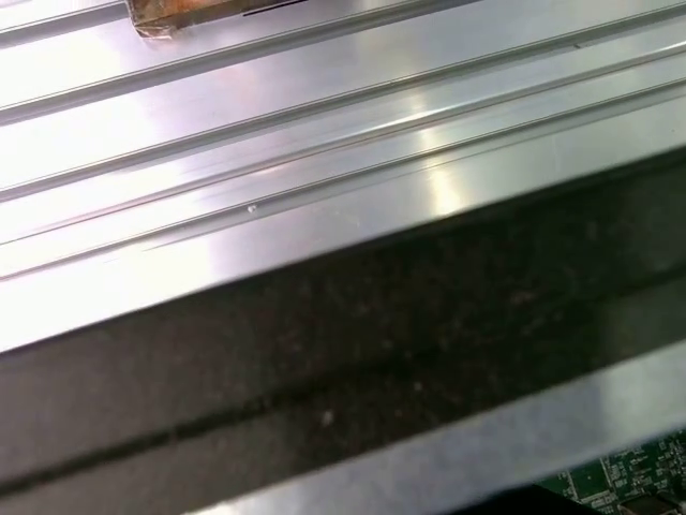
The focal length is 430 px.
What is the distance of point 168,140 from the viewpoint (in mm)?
207

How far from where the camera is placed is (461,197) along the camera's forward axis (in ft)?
0.71

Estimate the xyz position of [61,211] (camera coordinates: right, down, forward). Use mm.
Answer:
(-136, -25, 204)

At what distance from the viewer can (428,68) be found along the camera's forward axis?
0.21 meters

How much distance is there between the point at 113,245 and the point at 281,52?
127 millimetres

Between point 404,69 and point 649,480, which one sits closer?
point 649,480

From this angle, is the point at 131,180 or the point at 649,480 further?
the point at 131,180

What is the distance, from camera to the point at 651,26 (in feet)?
0.72

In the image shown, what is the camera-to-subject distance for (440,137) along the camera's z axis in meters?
0.22

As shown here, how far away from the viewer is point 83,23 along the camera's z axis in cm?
20.6

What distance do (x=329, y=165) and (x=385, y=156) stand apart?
1.13 inches

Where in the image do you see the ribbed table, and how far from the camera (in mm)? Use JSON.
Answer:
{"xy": [321, 141], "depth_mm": 213}

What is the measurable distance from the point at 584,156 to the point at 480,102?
0.06m

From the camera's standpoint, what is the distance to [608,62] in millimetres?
221

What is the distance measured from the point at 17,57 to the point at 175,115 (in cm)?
8.1

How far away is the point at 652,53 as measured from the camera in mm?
221

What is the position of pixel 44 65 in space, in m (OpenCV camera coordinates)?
(-0.145, -0.096, 0.205)
